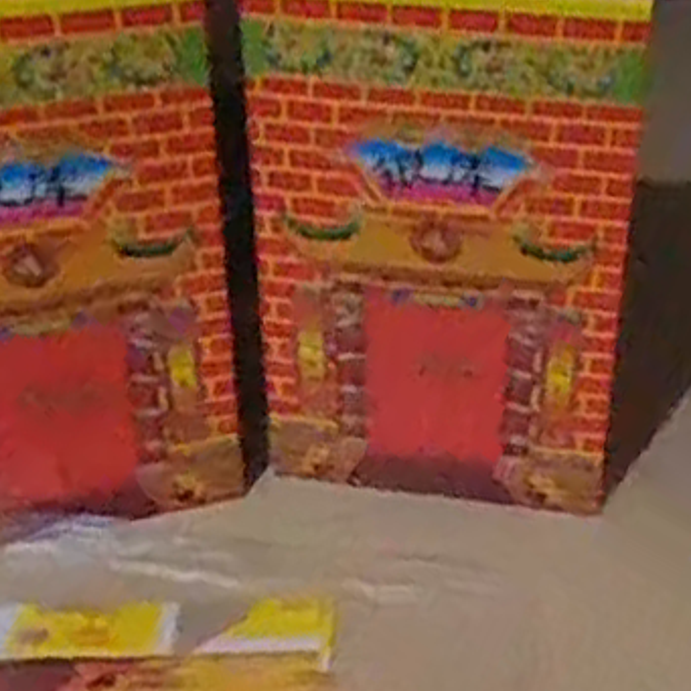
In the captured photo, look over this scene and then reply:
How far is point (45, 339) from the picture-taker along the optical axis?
112.2 centimetres

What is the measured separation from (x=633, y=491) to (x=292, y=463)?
12.81 inches

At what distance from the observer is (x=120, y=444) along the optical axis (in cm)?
118.4

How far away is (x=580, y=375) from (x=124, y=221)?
41.6 centimetres

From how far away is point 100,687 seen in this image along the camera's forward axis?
3.427ft

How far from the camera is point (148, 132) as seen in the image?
1.05m

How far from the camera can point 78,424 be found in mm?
1170

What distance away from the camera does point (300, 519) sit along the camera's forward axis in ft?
4.03

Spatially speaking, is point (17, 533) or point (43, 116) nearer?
point (43, 116)

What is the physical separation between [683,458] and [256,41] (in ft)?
1.76

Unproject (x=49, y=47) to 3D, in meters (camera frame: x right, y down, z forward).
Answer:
(-0.220, -0.222, 0.980)

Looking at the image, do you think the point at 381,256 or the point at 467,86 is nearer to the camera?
the point at 467,86

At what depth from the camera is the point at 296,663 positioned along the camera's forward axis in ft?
3.54

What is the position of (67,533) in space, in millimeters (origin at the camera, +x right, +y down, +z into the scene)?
(-251, 171, 1198)

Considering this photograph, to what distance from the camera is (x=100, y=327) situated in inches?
44.31

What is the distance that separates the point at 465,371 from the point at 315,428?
0.16m

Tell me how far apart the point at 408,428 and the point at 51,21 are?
1.607ft

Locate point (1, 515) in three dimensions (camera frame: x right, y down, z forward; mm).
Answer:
(-307, 152, 1185)

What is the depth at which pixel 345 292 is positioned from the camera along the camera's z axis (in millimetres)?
1160

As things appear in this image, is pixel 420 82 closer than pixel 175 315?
Yes

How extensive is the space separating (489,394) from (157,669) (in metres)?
0.38
